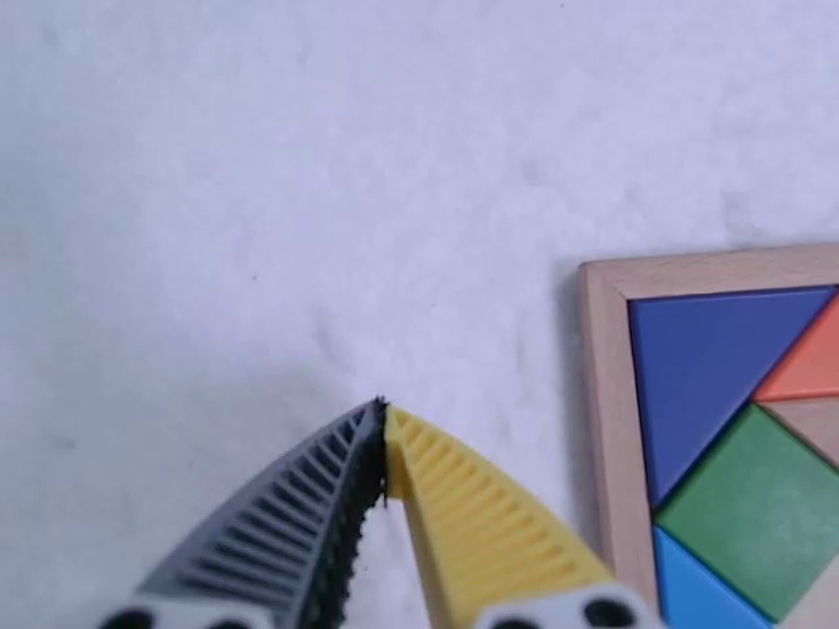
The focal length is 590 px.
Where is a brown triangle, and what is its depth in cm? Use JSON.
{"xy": [810, 418], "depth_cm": 13.6}
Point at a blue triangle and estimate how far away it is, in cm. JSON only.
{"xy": [703, 347], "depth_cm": 13.9}
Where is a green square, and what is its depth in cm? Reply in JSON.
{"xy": [755, 510], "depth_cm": 13.5}
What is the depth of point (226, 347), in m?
0.152
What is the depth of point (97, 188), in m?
0.157
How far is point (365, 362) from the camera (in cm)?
15.0
